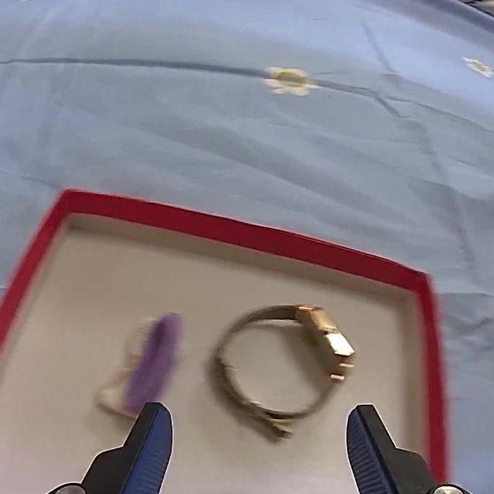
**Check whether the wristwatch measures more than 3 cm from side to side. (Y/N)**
Y

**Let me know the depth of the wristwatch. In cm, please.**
roughly 19.8 cm

